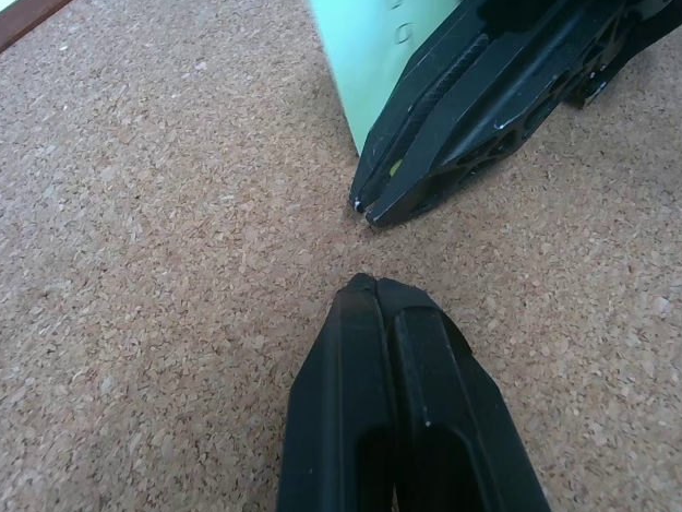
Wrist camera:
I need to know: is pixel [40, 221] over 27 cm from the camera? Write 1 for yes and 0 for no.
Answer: 0
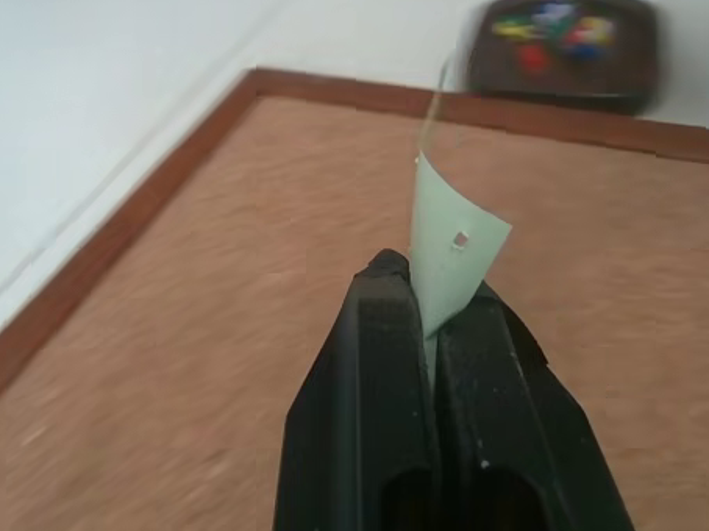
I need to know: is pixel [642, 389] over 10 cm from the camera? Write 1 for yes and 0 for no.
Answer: 1
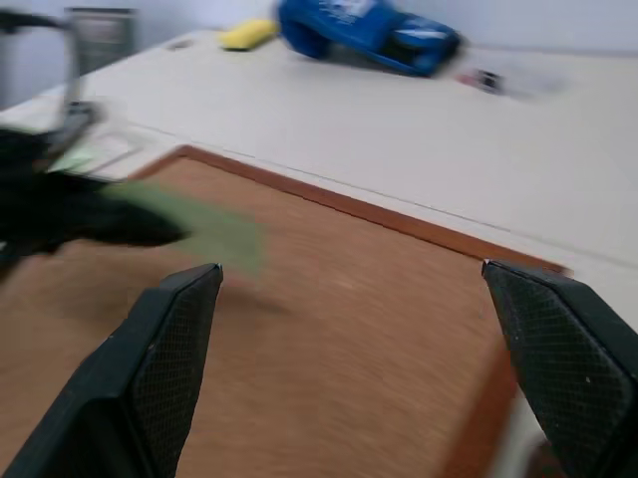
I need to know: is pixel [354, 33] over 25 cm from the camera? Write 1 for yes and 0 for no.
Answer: 1
